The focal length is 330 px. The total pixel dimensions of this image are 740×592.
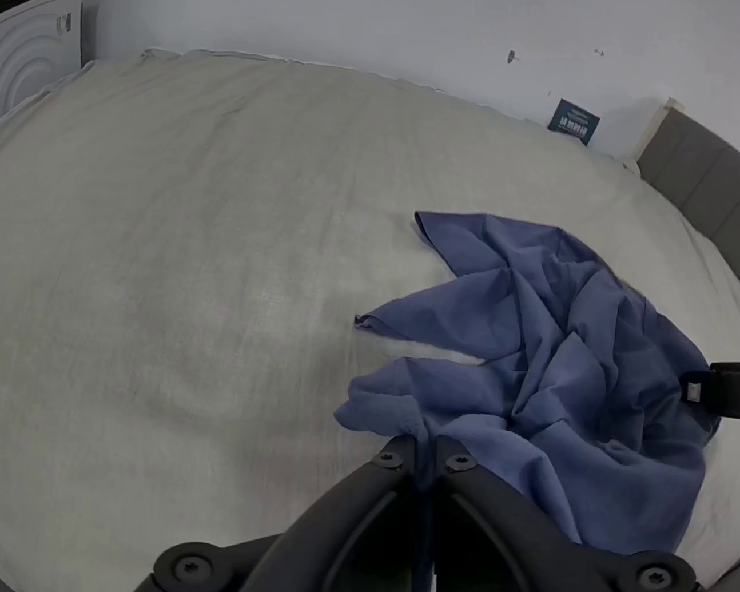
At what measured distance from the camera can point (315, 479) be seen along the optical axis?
0.552ft

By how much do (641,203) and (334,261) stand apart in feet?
2.442

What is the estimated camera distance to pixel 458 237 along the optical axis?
1.026ft

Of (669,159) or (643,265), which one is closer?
(643,265)

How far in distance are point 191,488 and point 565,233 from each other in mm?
428

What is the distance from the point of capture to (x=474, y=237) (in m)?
0.314

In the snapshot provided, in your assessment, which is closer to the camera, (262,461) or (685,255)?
(262,461)

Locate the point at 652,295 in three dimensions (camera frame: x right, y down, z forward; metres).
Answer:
(0.398, -0.001, 0.344)

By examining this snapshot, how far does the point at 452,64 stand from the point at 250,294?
38.68 inches

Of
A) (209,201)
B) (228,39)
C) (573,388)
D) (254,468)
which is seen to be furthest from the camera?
(228,39)

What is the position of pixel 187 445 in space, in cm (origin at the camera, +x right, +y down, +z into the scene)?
(-11.1, 8.6, 16.3)

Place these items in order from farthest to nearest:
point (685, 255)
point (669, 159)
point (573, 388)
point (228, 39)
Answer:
point (228, 39) > point (669, 159) > point (685, 255) > point (573, 388)

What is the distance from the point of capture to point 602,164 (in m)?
0.726

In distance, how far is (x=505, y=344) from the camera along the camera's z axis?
238 millimetres

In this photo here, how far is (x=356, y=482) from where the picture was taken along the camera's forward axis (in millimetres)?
78

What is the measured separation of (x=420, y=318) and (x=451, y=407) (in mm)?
72

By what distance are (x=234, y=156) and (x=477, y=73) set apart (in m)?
0.870

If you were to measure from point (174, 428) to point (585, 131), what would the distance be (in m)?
1.314

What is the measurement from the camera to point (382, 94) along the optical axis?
25.34 inches

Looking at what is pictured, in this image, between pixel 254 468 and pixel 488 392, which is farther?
pixel 488 392

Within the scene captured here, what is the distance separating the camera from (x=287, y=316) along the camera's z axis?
233mm

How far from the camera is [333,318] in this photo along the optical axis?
0.786 feet

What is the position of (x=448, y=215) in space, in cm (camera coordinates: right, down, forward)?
(8.0, -8.5, 32.8)
